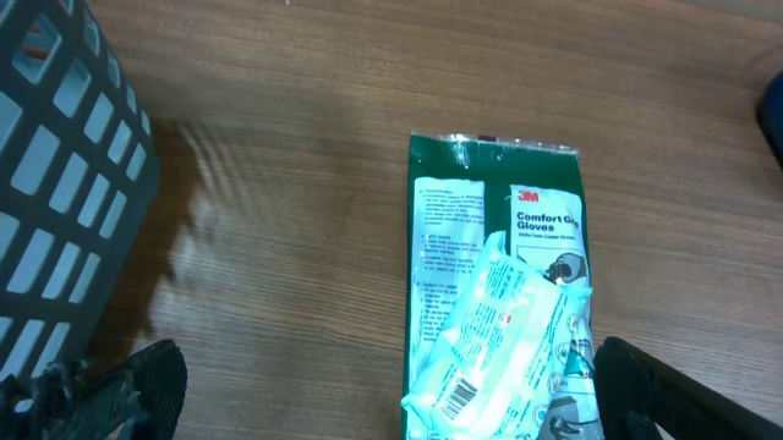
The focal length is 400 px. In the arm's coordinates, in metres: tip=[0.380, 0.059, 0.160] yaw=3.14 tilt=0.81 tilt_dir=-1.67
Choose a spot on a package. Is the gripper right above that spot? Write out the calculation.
Package: pixel (487, 380)
Where the gripper would land: (365, 363)
Gap right in the picture ≈ 0.068 m
Gap up in the picture ≈ -0.009 m
Picture right, in the arm's axes = (cos(yaw), sin(yaw)) = (cos(3.14), sin(3.14)) = (-1.000, 0.002)
Picture up, in the arm's axes = (-sin(yaw), cos(yaw)) = (-0.002, -1.000)
Move = gap right · picture right + gap up · picture up = 0.068 · (-1.000, 0.002) + (-0.009) · (-0.002, -1.000) = (-0.068, 0.009) m
Goal = tip + move = (0.380, 0.059) + (-0.068, 0.009) = (0.312, 0.068) m
Length of the move = √((-0.068)² + 0.009²) = 0.069 m
Lined up (within 0.02 m)? 0.069 ≥ 0.02, so no
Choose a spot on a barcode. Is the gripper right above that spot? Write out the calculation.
Barcode: pixel (463, 392)
Where the gripper would land: (365, 363)
Gap right in the picture ≈ 0.055 m
Gap up in the picture ≈ -0.015 m
Picture right, in the arm's axes = (cos(yaw), sin(yaw)) = (cos(3.14), sin(3.14)) = (-1.000, 0.002)
Picture up, in the arm's axes = (-sin(yaw), cos(yaw)) = (-0.002, -1.000)
Move = gap right · picture right + gap up · picture up = 0.055 · (-1.000, 0.002) + (-0.015) · (-0.002, -1.000) = (-0.055, 0.015) m
Goal = tip + move = (0.380, 0.059) + (-0.055, 0.015) = (0.325, 0.074) m
Length of the move = √((-0.055)² + 0.015²) = 0.057 m
Lined up (within 0.02 m)? 0.057 ≥ 0.02, so no
